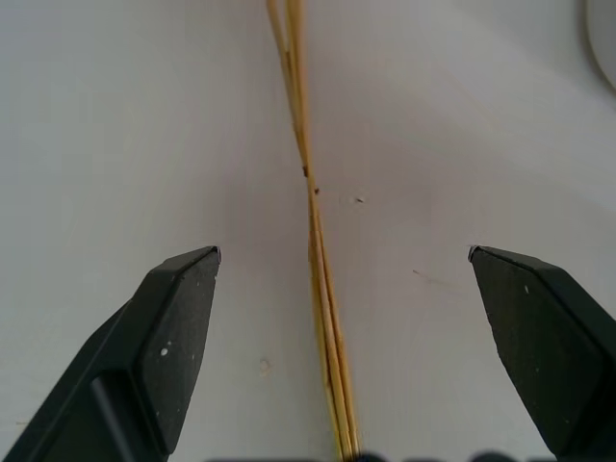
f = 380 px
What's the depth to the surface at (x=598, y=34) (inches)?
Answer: Depth: 5.4 in.
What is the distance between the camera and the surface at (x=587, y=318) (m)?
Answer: It's about 0.065 m away.
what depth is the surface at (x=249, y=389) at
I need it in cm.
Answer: It's roughly 12.8 cm from the lens.
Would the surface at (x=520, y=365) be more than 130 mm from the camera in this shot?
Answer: No.
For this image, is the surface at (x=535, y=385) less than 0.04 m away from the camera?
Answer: No.
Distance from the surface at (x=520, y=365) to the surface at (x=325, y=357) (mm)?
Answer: Estimated: 66 mm.
